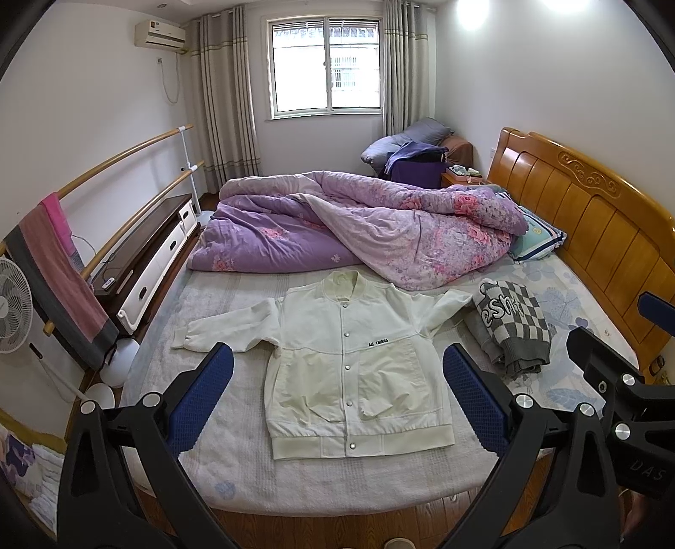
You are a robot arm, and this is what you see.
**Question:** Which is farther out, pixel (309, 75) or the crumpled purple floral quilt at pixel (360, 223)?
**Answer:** pixel (309, 75)

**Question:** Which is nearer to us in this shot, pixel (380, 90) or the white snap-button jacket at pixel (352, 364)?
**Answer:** the white snap-button jacket at pixel (352, 364)

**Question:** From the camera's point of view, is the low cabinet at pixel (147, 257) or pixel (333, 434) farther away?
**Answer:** the low cabinet at pixel (147, 257)

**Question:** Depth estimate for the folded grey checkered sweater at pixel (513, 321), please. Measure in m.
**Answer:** roughly 0.68 m

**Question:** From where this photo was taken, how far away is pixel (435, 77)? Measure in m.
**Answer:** roughly 2.59 m

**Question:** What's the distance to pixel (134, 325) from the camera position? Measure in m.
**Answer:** roughly 1.36 m

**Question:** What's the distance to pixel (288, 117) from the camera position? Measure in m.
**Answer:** roughly 2.88 m

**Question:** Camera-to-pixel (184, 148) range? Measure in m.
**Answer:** roughly 2.19 m

